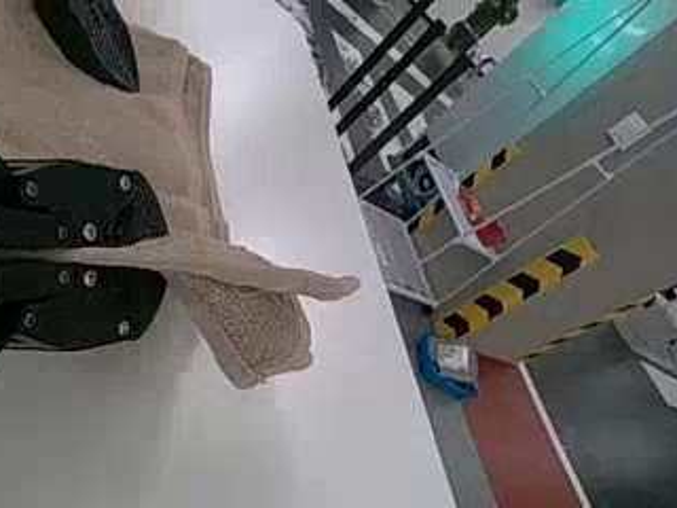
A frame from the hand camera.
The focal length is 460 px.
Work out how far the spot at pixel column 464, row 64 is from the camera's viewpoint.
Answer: That's 2.08 metres.
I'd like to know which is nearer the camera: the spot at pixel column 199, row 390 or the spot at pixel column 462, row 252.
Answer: Pretty sure it's the spot at pixel column 199, row 390.
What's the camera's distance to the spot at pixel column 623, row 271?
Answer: I'd say 2.11 metres.
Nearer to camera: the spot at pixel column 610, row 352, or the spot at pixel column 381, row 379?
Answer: The spot at pixel column 381, row 379 is the nearer one.
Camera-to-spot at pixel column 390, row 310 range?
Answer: Roughly 0.46 metres from the viewpoint.
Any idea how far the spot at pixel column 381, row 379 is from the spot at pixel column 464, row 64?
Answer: That's roughly 2.01 metres.
